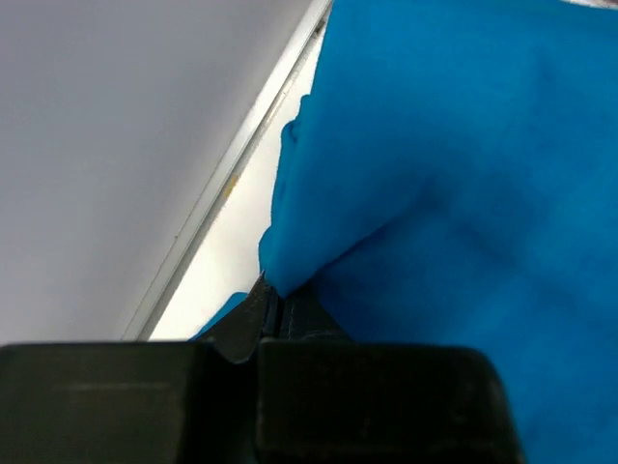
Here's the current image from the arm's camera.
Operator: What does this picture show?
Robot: A close-up of a black two-fingered gripper holding blue cloth over a white surface.
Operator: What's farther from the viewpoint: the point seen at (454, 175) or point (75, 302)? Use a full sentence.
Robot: Of the point seen at (454, 175) and point (75, 302), the more remote from the camera is point (75, 302).
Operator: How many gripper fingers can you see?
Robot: Two
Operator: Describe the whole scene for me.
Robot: A black gripper at the bottom of the frame is pinching a piece of blue fabric, which fills most of the right side. Behind it is a white surface with a metallic-looking strip running diagonally along its edge. The upper left is a plain grey area.
